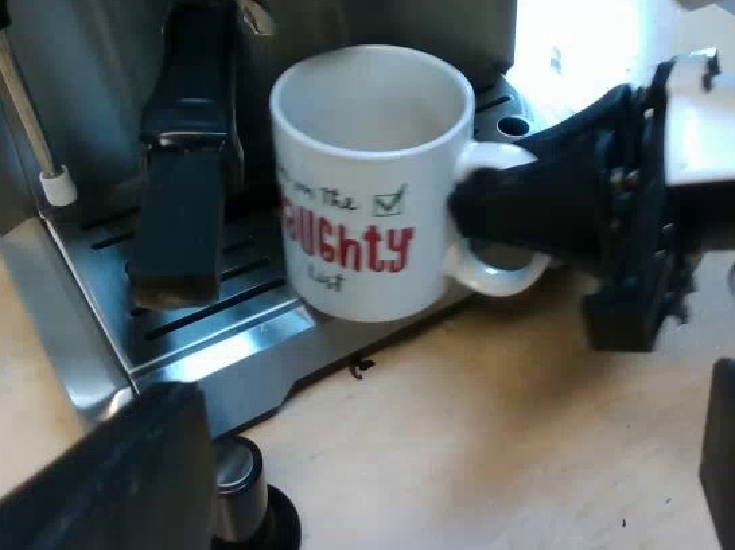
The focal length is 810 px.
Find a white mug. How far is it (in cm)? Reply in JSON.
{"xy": [372, 180], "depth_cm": 30.1}
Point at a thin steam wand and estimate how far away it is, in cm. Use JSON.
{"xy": [28, 106], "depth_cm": 33.2}
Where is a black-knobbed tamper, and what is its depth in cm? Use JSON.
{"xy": [241, 503], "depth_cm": 29.6}
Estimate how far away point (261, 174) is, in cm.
42.6
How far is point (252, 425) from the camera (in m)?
0.39
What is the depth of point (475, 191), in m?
0.32
